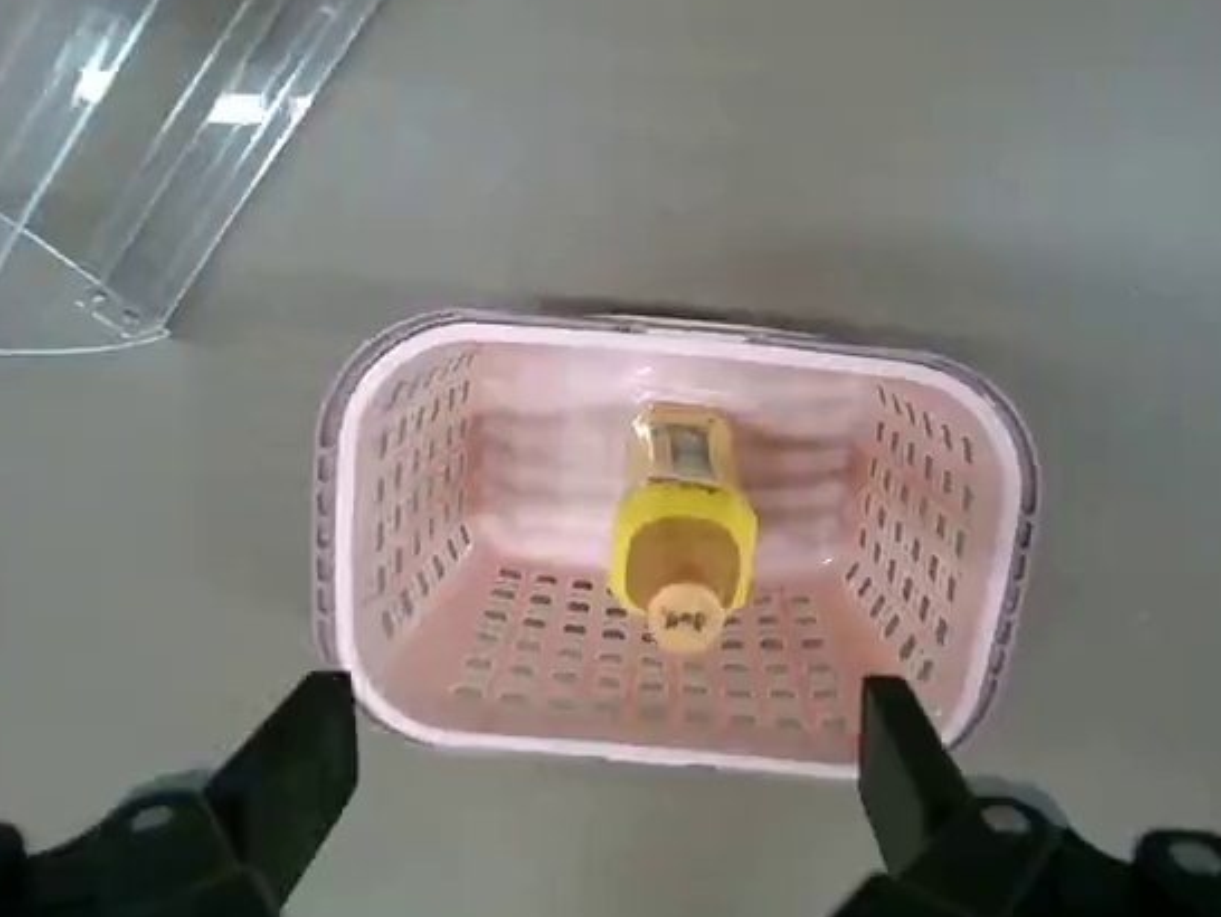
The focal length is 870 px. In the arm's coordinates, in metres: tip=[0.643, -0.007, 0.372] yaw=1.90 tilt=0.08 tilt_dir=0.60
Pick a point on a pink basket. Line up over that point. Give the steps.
Pink basket: at (387, 528)
Spot straight below the gripper: (641, 364)
Offset right in the image: about -0.118 m
Offset up in the image: about -0.058 m
Image right, in the arm's axes = (cos(yaw), sin(yaw)) = (cos(1.90), sin(1.90)) = (-0.323, 0.946)
Image up, in the arm's axes = (-sin(yaw), cos(yaw)) = (-0.946, -0.323)
Move = offset right * image right + offset up * image up = -0.118 * (-0.323, 0.946) + (-0.058) * (-0.946, -0.323) = (0.093, -0.093) m
Goal = tip + move = (0.643, -0.007) + (0.093, -0.093) = (0.736, -0.100) m
Distance to move = sqrt(0.093^2 + (-0.093)^2) = 0.132 m
Lined up before the move (within 0.02 m)? 0.132 >= 0.02, so no
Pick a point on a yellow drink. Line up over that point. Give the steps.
Yellow drink: at (674, 528)
Spot straight below the gripper: (641, 364)
Offset right in the image: about 0.015 m
Offset up in the image: about -0.039 m
Image right, in the arm's axes = (cos(yaw), sin(yaw)) = (cos(1.90), sin(1.90)) = (-0.323, 0.946)
Image up, in the arm's axes = (-sin(yaw), cos(yaw)) = (-0.946, -0.323)
Move = offset right * image right + offset up * image up = 0.015 * (-0.323, 0.946) + (-0.039) * (-0.946, -0.323) = (0.032, 0.027) m
Goal = tip + move = (0.643, -0.007) + (0.032, 0.027) = (0.675, 0.020) m
Distance to move = sqrt(0.032^2 + 0.027^2) = 0.042 m
Lined up before the move (within 0.02 m)? 0.042 >= 0.02, so no
